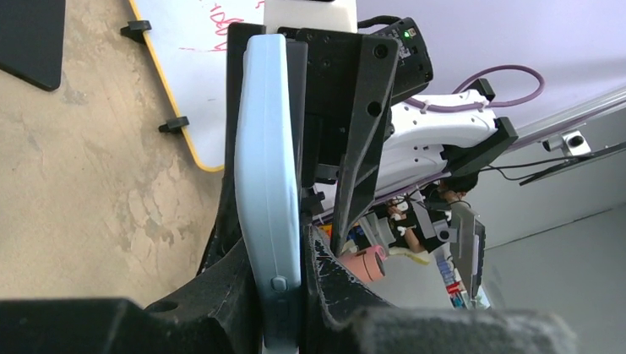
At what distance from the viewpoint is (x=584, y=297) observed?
2920mm

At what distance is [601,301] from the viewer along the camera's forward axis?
2.86 m

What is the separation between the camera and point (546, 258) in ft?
10.61

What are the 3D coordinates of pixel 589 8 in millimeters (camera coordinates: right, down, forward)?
(526, -322, 695)

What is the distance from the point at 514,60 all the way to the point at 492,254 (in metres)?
3.11

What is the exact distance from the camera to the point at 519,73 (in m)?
0.77

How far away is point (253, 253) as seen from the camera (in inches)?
3.31

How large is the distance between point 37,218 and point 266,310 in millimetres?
299

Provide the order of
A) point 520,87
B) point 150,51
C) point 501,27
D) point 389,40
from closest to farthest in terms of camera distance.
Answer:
point 389,40 → point 150,51 → point 501,27 → point 520,87

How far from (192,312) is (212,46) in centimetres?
55.1

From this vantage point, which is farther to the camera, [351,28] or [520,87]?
[520,87]

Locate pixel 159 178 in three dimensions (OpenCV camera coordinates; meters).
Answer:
(-0.200, 0.002, 0.465)

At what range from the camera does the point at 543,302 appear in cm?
299.5

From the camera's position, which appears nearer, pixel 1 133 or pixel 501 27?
pixel 1 133

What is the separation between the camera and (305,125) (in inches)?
9.10

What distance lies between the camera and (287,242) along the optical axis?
8.2 cm

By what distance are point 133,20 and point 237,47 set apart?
390mm

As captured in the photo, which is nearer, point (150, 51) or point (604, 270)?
point (150, 51)

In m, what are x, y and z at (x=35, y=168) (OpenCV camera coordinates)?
(-0.247, -0.007, 0.312)

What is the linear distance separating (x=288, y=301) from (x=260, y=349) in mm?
21

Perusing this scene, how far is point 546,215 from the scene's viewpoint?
10.677ft

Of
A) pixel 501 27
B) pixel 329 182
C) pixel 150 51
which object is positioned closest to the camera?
pixel 329 182

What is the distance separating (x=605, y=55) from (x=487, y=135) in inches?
19.91
